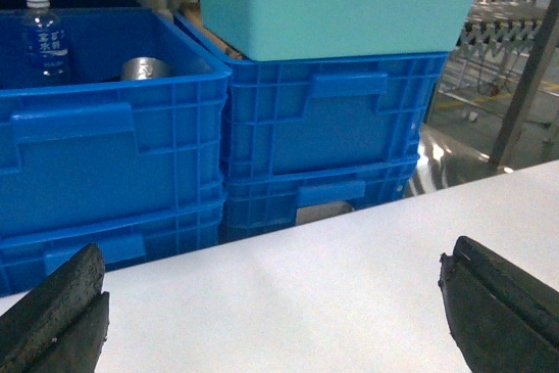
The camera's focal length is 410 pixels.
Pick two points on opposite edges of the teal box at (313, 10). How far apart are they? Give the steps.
True span ≈ 35.4 cm
Edges: (201, 6), (465, 16)
Span in pixels = sqrt((465 - 201)^2 + (16 - 6)^2) = 264 px
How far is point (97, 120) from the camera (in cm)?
37.6
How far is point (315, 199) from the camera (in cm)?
57.9
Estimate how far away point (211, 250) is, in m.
0.494
